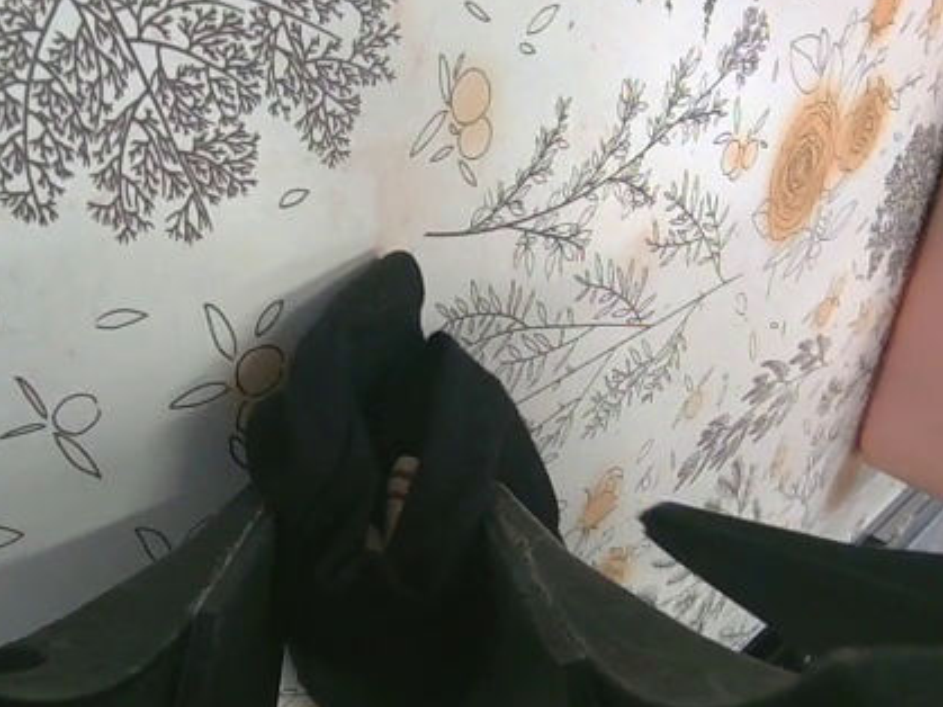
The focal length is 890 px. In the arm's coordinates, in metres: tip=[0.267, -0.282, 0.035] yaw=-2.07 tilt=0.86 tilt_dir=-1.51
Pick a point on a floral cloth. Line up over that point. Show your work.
Floral cloth: pixel (52, 120)
Where the gripper would land: (308, 459)
Error right in the image: about -0.039 m
Error up in the image: about 0.064 m
Image right, in the arm's axes = (cos(yaw), sin(yaw)) = (cos(-2.07), sin(-2.07)) = (-0.479, -0.878)
Image up, in the arm's axes = (-sin(yaw), cos(yaw)) = (0.878, -0.479)
Move = error right * image right + error up * image up = -0.039 * (-0.479, -0.878) + 0.064 * (0.878, -0.479) = (0.075, 0.004) m
Target = tip + move = (0.267, -0.282) + (0.075, 0.004) = (0.342, -0.278) m
Length of the move = sqrt(0.075^2 + 0.004^2) = 0.075 m
Lined up already (within 0.02 m)? 0.075 >= 0.02, so no
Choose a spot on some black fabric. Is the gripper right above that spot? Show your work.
Black fabric: pixel (388, 631)
Where the gripper would land: (308, 459)
Error right in the image: about -0.013 m, after correcting for the viewing angle (in raw pixels, the point is right of the landing spot)
Error up in the image: about -0.009 m
Image right, in the arm's axes = (cos(yaw), sin(yaw)) = (cos(-2.07), sin(-2.07)) = (-0.479, -0.878)
Image up, in the arm's axes = (-sin(yaw), cos(yaw)) = (0.878, -0.479)
Move = error right * image right + error up * image up = -0.013 * (-0.479, -0.878) + (-0.009) * (0.878, -0.479) = (-0.002, 0.016) m
Target = tip + move = (0.267, -0.282) + (-0.002, 0.016) = (0.265, -0.266) m
Length of the move = sqrt((-0.002)^2 + 0.016^2) = 0.016 m
Lined up (within 0.02 m)? 0.016 < 0.02, so yes
